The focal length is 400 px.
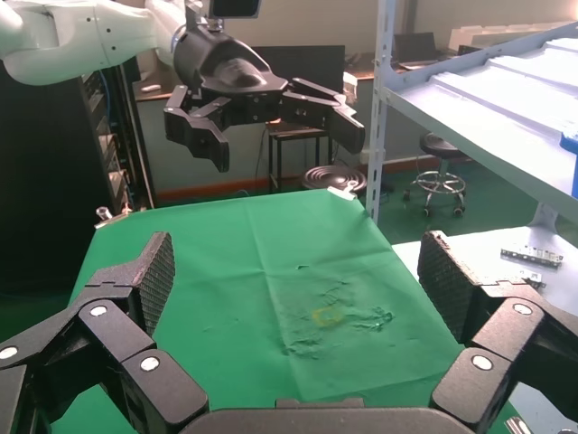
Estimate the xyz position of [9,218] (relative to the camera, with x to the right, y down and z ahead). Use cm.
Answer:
(-118.1, 0.6, 161.0)

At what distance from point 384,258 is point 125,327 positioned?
68.1 cm

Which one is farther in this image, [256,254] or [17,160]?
[17,160]

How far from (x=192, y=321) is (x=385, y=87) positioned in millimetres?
497

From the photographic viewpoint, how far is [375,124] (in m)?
0.744

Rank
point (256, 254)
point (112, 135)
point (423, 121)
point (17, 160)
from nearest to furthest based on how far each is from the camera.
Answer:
point (423, 121)
point (256, 254)
point (17, 160)
point (112, 135)

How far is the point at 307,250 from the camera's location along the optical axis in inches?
29.76

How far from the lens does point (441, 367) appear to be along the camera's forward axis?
0.538 meters

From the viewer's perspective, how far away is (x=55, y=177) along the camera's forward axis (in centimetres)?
158.0

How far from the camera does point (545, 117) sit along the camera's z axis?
511 millimetres

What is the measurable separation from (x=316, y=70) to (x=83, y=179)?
1.168 meters

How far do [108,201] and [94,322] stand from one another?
174.9 centimetres

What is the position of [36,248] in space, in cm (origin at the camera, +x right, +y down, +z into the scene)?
(-112.1, 13.8, 169.7)

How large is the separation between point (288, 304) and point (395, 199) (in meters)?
1.956

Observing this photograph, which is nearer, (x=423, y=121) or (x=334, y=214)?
(x=423, y=121)

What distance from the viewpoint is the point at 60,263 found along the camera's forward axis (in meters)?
1.754

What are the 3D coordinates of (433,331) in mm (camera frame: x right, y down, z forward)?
(215, 170, 591)

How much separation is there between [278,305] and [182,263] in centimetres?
21.0

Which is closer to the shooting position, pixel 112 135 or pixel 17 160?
pixel 17 160

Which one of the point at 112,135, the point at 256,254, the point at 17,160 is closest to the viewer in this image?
the point at 256,254

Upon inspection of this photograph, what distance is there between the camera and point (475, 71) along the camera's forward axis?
68.8 cm

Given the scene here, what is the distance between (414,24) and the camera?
251.7cm

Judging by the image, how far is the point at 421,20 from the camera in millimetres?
2514
